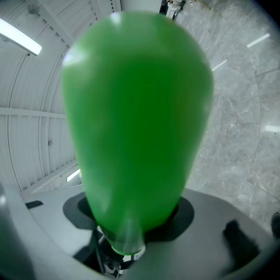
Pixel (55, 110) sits 149 cm from the camera.
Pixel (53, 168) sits 171 cm from the camera.
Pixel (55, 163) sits 176 cm from the camera.
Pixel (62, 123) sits 185 cm from the camera.
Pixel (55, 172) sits 171 cm from the camera.
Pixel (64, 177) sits 214 cm from the camera.
